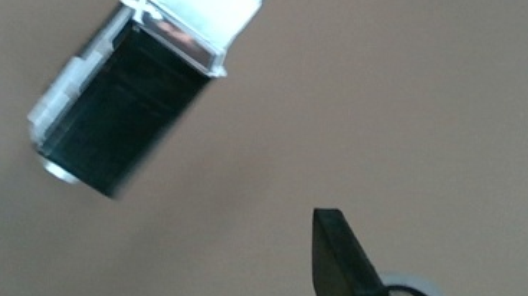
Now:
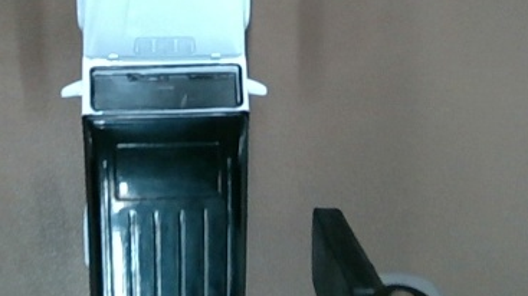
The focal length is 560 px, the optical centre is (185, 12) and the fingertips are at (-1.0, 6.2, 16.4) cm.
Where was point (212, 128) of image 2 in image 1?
[188, 72]
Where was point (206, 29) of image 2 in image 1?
[215, 22]
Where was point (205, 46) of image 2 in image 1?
[209, 30]
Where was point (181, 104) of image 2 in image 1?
[182, 48]
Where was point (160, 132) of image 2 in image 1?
[162, 55]
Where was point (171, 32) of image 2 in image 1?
[197, 10]
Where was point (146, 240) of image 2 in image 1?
[113, 109]
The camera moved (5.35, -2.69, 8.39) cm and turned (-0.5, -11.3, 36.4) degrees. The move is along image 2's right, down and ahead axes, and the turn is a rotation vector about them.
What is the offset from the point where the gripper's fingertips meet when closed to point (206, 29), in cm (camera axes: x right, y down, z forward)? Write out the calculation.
Same point in image 1: (215, 22)
Lens distortion: small
Without the rotation = (215, 22) rotated by (0.5, 11.3, -36.4) degrees = (319, -37)
Parallax in x = 319 - 206 = 113 px
Pixels from centre = 319 - 185 = 134 px
Depth = (focal length * move right - pixels from centre * move ahead) / parallax = (560 * 5.35 - 134 * 8.39) / 113 = (2996 - 1124.26) / 113 = 1871.74 / 113 = 16.6 cm
Right of the camera = (x - centre x) * depth / focal length = (206 - 185) * 16.6 / 560 = 0.6 cm
Down from the camera = (y - centre y) * depth / focal length = (29 - 12) * 16.6 / 560 = 0.5 cm
Offset = (right, down, depth) - fingertips = (0.6, 0.5, 16.6) - (-1.0, 6.2, 16.4) = (1.6, -5.7, 0.2) cm
Between the fingers? no
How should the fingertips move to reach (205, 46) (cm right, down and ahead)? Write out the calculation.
Same point in image 1: (209, 30)
Lens distortion: small
Without the rotation = (209, 30) rotated by (0.5, 11.3, -36.4) degrees = (319, -27)
Parallax in x = 319 - 205 = 114 px
Pixels from centre = 319 - 185 = 134 px
Depth = (focal length * move right - pixels from centre * move ahead) / parallax = (560 * 5.35 - 134 * 8.39) / 114 = (2996 - 1124.26) / 114 = 1871.74 / 114 = 16.4 cm
Right of the camera = (x - centre x) * depth / focal length = (205 - 185) * 16.4 / 560 = 0.6 cm
Down from the camera = (y - centre y) * depth / focal length = (46 - 12) * 16.4 / 560 = 1.0 cm
Offset = (right, down, depth) - fingertips = (0.6, 1.0, 16.4) - (-1.0, 6.2, 16.4) = (1.6, -5.2, 0.0) cm
Between the fingers? no
